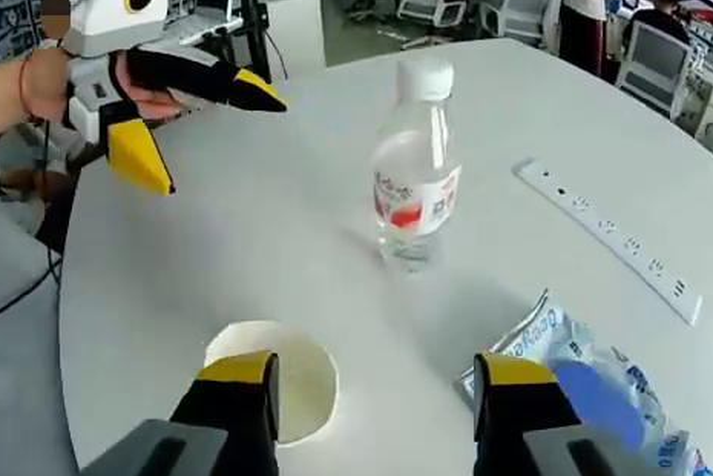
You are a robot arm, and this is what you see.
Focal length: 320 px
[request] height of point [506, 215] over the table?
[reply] ~0.0 cm
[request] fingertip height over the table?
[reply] ~10.6 cm
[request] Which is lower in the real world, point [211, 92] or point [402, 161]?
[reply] point [402, 161]
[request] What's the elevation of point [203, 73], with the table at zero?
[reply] ~16.5 cm
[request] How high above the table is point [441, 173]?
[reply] ~11.2 cm
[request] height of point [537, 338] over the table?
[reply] ~1.8 cm
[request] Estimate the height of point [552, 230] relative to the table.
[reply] ~0.0 cm
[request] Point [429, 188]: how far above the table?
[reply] ~10.4 cm
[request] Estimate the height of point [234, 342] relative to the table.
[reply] ~7.5 cm
